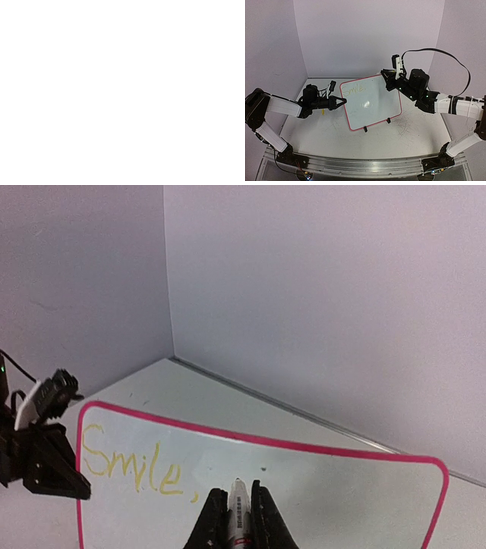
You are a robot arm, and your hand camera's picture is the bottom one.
Between the white marker at <238, 507> and pixel <57, 380>, the distance is 241 millimetres.
Pixel <210, 203> lies at roughly 584 millimetres from the camera.
Between the board at <341, 503> and the white marker at <238, 507>, the nearer to the camera turns out to be the white marker.
The distance between the camera and pixel <57, 380> comes out to 227 millimetres.
The actual distance between pixel <103, 297> and the board at <341, 503> is close to 718 millimetres.
Along the camera's viewing axis, pixel <324, 277> is 490 millimetres out.
Pixel <310, 441> sits 537 millimetres from the camera.
